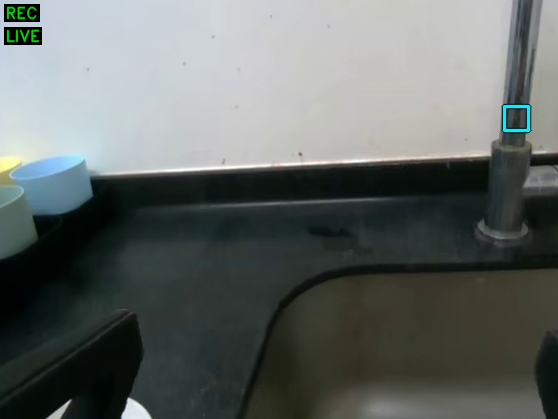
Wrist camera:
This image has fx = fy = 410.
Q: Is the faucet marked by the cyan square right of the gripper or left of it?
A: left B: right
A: B
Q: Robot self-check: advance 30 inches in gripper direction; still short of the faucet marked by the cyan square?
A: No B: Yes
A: A
